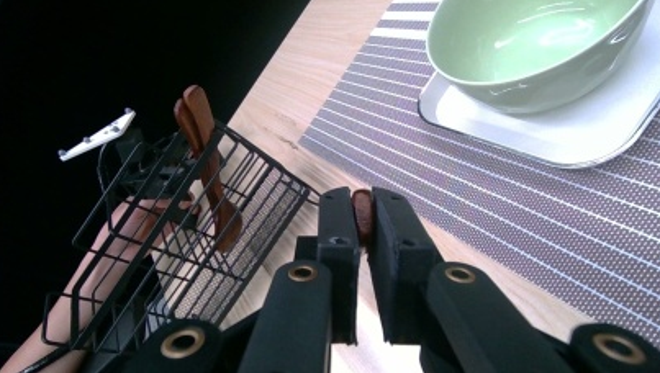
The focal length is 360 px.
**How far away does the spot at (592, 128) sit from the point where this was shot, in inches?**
8.6 inches.

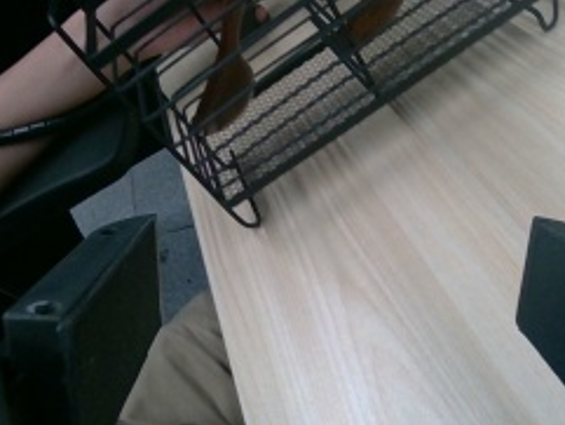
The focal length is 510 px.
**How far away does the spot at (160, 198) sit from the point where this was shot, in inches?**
57.4 inches.

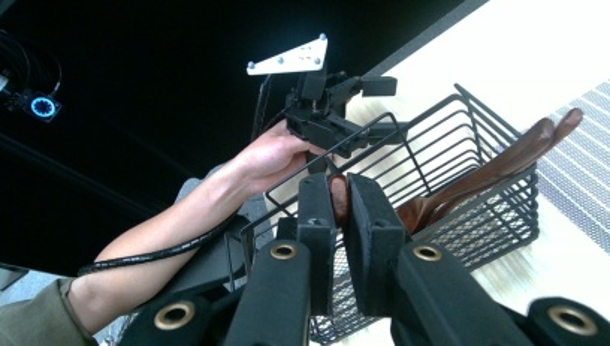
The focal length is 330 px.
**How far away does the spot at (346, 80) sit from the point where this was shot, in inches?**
15.4 inches.

